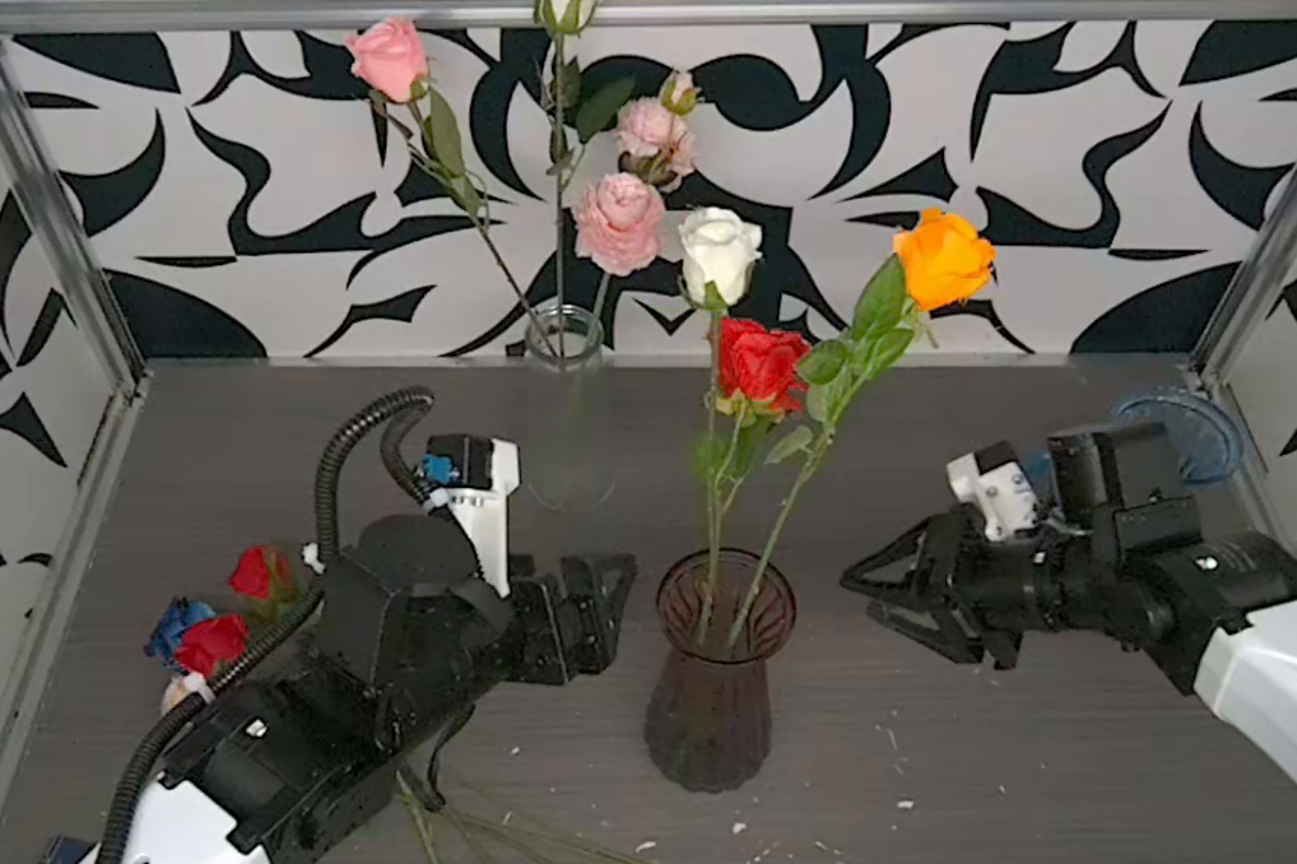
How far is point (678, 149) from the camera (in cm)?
92.2
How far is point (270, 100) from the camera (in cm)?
103.1
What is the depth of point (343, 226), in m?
1.17
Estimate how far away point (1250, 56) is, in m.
1.03
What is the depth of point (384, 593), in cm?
51.7
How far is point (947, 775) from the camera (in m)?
0.94
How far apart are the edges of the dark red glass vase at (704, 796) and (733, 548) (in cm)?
22.8
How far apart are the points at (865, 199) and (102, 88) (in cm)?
72.5
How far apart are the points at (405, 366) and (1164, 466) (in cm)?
81.7
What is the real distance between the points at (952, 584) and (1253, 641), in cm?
18.0
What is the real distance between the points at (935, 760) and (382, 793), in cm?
55.5
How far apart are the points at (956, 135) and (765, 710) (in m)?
0.57
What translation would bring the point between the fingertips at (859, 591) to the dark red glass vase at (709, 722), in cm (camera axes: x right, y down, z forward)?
-9.4, 12.1, 14.5
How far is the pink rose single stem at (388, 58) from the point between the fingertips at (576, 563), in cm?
40.9
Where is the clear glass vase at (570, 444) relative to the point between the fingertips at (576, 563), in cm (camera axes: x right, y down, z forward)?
-1.9, -8.6, 32.1
